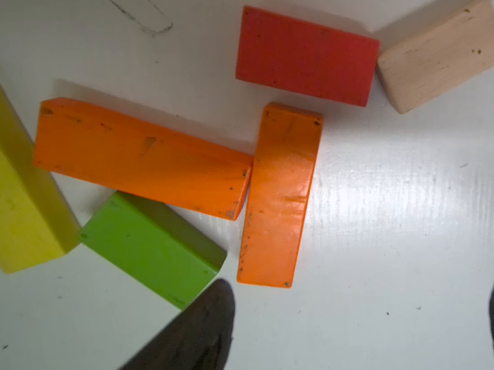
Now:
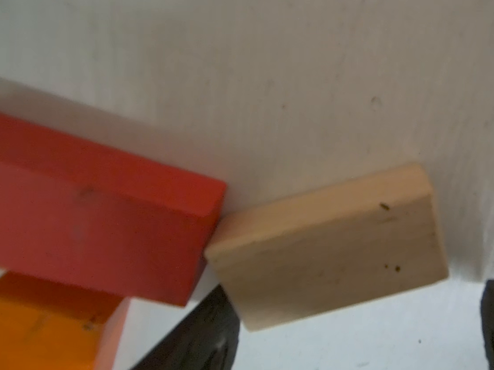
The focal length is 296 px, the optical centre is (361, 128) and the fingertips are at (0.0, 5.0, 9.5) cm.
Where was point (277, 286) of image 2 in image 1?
[416, 75]
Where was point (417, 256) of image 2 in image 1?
[488, 41]
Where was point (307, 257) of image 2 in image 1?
[430, 52]
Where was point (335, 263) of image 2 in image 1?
[445, 54]
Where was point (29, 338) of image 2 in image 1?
[285, 138]
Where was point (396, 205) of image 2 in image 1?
[472, 8]
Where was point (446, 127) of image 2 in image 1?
out of view
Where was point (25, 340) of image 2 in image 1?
[283, 139]
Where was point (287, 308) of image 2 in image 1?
[422, 91]
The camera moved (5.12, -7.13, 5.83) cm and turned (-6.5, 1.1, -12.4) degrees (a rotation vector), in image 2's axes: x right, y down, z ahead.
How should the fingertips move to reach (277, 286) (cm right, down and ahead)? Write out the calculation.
Same point in image 1: (416, 75)
Lens distortion: small
Corrected for the turn = (416, 75) rotated by (6.5, -1.1, 12.4) degrees = (425, 53)
Shift in y = 53 - 286 = -233 px
Pixels from centre = 53 - 128 = -75 px
Depth = (focal length · move down - pixels from centre · move ahead) / shift = (296 · (-7.13) - (-75) · 5.83) / (-233) = (-2110.48 - (-437.25)) / (-233) = -1673.23 / (-233) = 7.2 cm
Right of the camera ≈ -2.0 cm
Down from the camera ≈ 3.6 cm
Offset = (right, down, depth) - fingertips = (-2.0, 3.6, 7.2) - (0.0, 5.0, 9.5) = (-2.0, -1.4, -2.3) cm
Between the fingers? no
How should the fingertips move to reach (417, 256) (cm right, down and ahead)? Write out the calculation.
Same point in image 1: (488, 41)
Lens distortion: small
Corrected for the turn = (488, 41) rotated by (6.5, -1.1, 12.4) degrees = (505, 34)
Shift in y = 34 - 256 = -222 px
Pixels from centre = 34 - 128 = -94 px
Depth = (focal length · move down - pixels from centre · move ahead) / shift = (296 · (-7.13) - (-94) · 5.83) / (-222) = (-2110.48 - (-548.02)) / (-222) = -1562.46 / (-222) = 7.0 cm
Right of the camera ≈ 1.3 cm
Down from the camera ≈ 2.8 cm
Offset = (right, down, depth) - fingertips = (1.3, 2.8, 7.0) - (0.0, 5.0, 9.5) = (1.3, -2.2, -2.5) cm
Between the fingers? no
